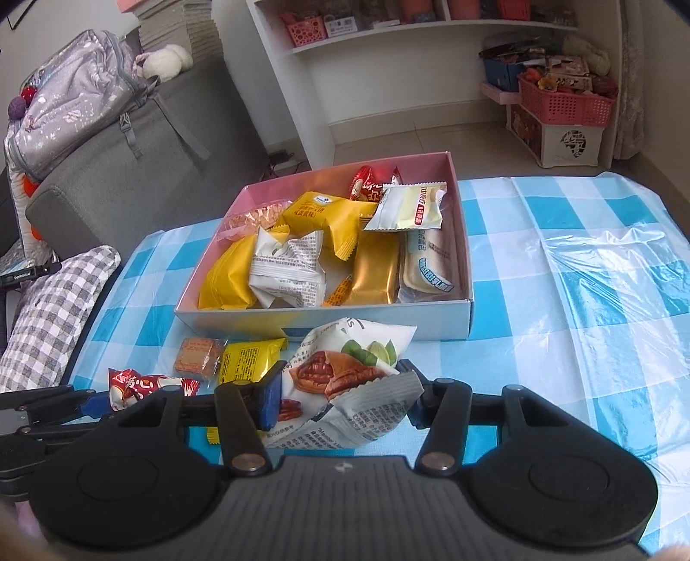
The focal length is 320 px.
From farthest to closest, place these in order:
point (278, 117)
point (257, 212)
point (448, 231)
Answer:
point (278, 117) → point (257, 212) → point (448, 231)

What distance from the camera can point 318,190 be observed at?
1.188ft

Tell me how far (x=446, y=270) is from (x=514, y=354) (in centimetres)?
8.6

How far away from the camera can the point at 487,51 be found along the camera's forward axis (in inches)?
30.83

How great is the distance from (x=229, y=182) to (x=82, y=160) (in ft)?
1.652

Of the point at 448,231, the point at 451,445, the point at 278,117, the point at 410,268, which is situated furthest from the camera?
the point at 278,117

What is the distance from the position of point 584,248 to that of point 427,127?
1.069m

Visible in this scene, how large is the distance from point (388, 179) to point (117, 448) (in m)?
0.336

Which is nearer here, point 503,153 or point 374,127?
point 503,153

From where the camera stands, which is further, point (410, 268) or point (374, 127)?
point (374, 127)

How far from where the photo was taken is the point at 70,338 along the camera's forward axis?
329 millimetres

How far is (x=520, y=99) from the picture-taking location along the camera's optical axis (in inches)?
30.56

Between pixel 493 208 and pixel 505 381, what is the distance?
0.186m

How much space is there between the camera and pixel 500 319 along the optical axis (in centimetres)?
22.3

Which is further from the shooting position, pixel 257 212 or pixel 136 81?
pixel 136 81

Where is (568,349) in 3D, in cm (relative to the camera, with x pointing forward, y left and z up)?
(18.8, -16.3, -4.0)

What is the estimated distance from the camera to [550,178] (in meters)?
0.307

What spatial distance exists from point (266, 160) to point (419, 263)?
106.6cm

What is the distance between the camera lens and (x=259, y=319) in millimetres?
240

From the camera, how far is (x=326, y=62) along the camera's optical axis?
0.924m

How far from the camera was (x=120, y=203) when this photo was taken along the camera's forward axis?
0.479 meters

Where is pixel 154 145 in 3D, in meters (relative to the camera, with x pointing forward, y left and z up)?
(0.556, 0.408, 0.322)

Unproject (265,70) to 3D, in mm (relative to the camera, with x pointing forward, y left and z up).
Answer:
(906, 271, 785)
